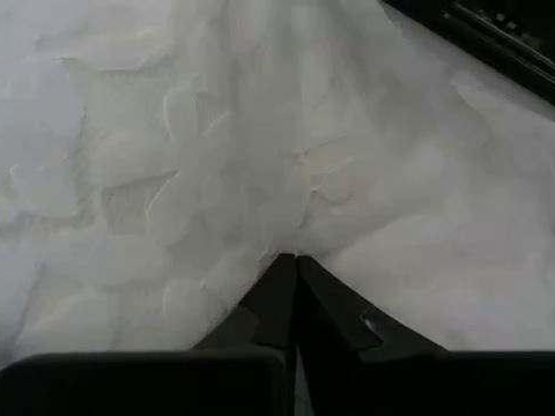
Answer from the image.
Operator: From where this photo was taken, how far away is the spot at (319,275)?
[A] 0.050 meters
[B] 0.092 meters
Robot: B
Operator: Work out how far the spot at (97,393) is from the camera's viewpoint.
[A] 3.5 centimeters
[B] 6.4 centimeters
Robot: A
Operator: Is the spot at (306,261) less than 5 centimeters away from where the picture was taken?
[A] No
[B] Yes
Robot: A
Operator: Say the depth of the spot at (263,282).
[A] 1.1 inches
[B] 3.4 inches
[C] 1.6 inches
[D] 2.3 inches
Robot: B
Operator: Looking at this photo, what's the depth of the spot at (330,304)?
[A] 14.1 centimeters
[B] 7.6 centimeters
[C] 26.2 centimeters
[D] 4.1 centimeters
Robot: B
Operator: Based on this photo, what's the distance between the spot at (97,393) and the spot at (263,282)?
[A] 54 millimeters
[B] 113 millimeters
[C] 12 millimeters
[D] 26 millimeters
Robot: A
